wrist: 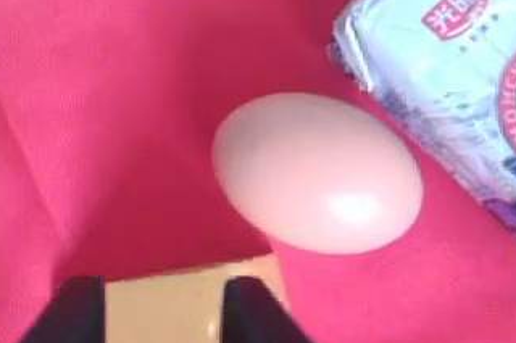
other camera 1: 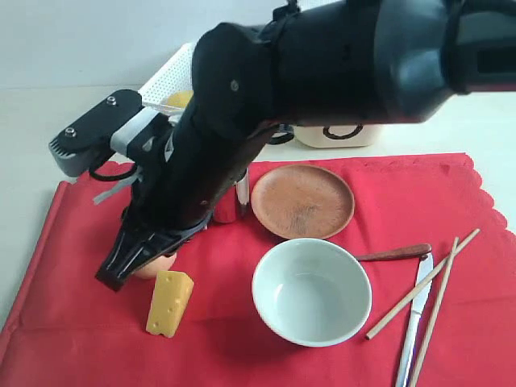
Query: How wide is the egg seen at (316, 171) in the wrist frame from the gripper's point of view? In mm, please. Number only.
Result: 59
